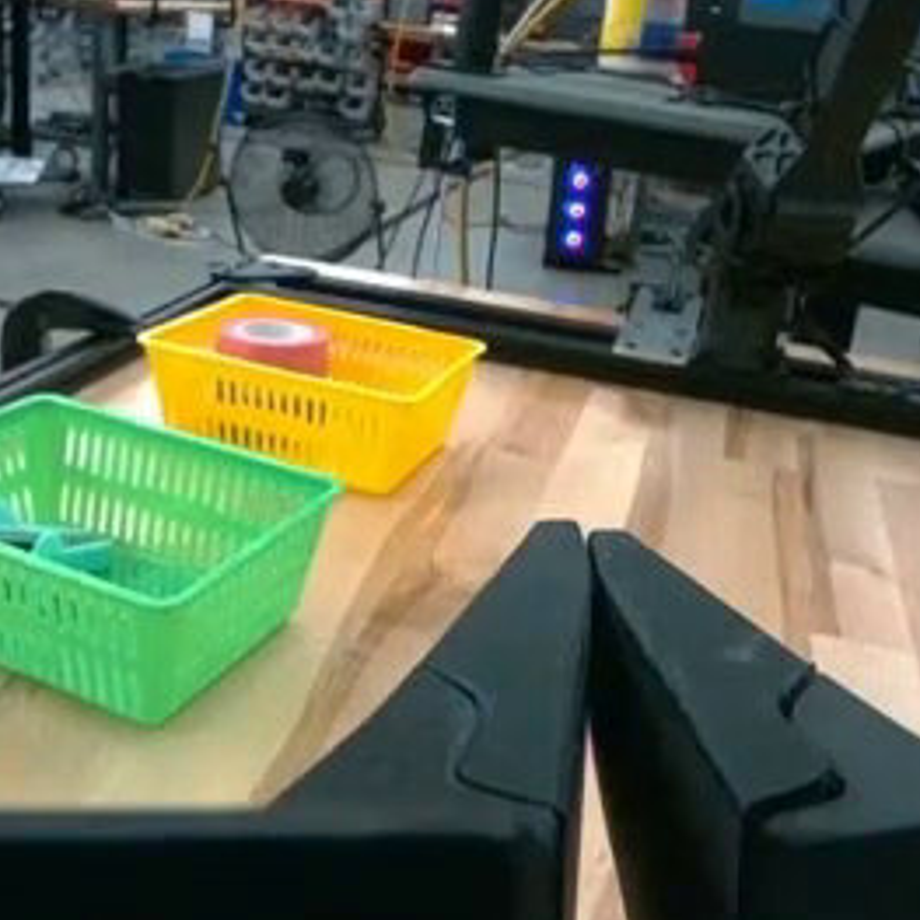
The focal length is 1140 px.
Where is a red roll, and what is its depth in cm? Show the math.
Location: (281, 344)
Opposite edges: (223, 329), (325, 352)
Size in the image = √((325 − 223)² + (352 − 329)²) = 105 px
Real size ≈ 6.2 cm
Distance from the camera = focal length × real size ÷ size in the image = 1140 × 6.2 ÷ 105 = 67.3 cm
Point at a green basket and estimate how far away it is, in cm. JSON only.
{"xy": [204, 508], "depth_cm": 52.1}
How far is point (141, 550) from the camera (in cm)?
53.3
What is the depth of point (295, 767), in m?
0.401
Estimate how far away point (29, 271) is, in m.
3.517
